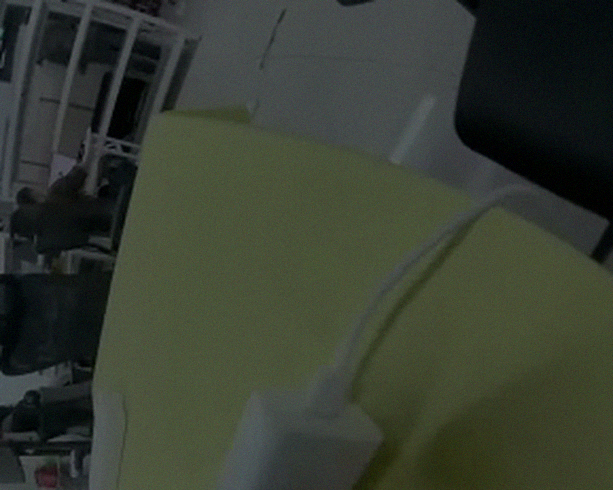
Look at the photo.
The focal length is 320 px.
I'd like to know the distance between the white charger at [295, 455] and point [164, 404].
It comes to 20.9 cm.

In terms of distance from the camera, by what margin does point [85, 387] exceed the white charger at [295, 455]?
148.8 cm, approximately.

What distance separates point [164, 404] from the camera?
About 23.9 cm from the camera.

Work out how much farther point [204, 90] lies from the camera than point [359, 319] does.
by 229.0 cm

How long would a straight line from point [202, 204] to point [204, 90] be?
About 253.6 cm apart.

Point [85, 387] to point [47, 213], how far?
Somewhere around 116.3 cm.

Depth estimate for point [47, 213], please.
Approximately 148.5 cm.

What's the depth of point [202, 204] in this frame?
25.4 cm or so.

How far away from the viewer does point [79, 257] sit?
Maybe 291.0 cm.

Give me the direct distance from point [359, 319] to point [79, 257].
It comes to 369.9 cm.

